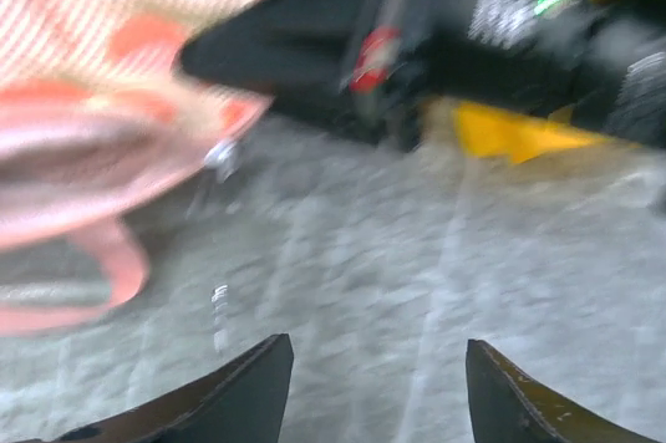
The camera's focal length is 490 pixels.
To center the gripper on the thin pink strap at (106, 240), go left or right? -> Left
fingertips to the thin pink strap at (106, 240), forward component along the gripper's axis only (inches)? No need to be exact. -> 3 in
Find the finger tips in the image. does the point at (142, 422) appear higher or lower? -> Lower
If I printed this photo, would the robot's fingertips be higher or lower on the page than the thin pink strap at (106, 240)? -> Lower
